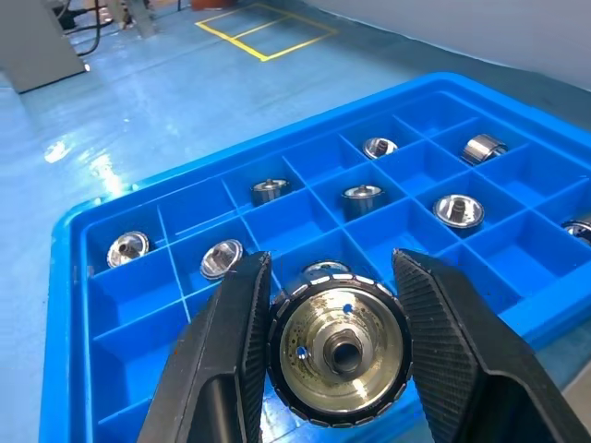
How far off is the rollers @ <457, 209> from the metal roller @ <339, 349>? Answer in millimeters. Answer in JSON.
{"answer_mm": 185}
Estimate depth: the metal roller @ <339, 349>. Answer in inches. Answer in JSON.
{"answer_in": 3.3}
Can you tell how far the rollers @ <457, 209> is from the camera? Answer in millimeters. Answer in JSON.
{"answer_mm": 235}
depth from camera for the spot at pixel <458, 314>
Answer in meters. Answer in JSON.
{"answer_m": 0.068}
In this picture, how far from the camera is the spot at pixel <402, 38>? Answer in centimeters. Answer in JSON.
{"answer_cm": 53.2}
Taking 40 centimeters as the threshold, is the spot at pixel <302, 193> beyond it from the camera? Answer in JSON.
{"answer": false}
